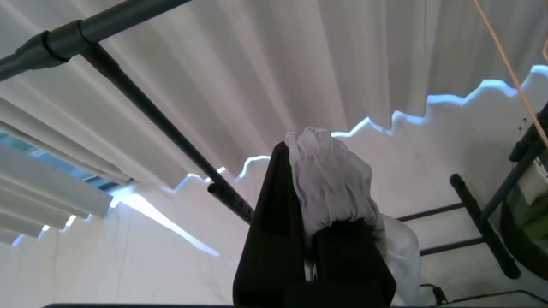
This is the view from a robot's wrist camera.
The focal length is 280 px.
Please report the distance between the lens and the spot at pixel x=488, y=111.
[A] 1.3 meters [B] 0.7 meters [C] 2.4 meters
Answer: [A]
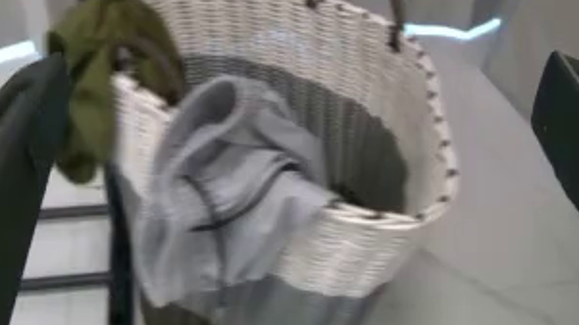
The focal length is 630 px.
Please report the distance between the lens and the spot at pixel x=100, y=135.
[A] 0.6 meters [B] 1.3 meters
Answer: [A]
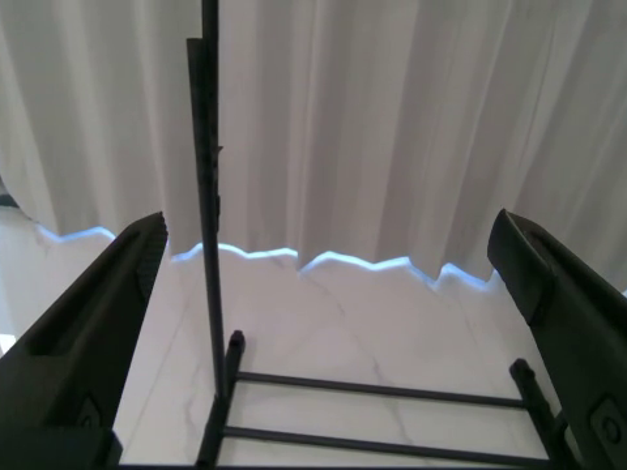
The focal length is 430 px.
Please report the distance between the lens and the spot at pixel x=203, y=307.
[A] 1.2 meters [B] 0.6 meters
Answer: [A]
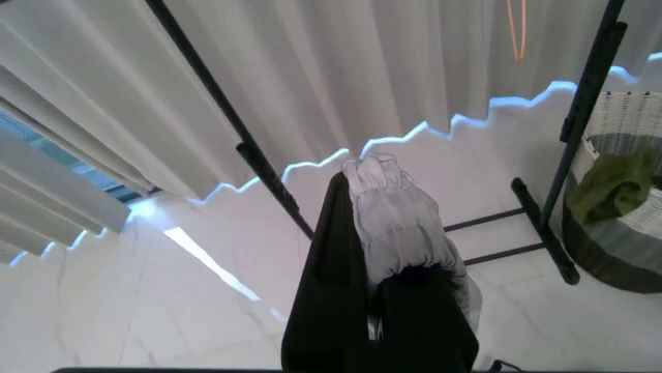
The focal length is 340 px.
Please report the distance between the lens and the spot at pixel x=472, y=187.
[A] 2.7 meters [B] 1.3 meters
Answer: [B]
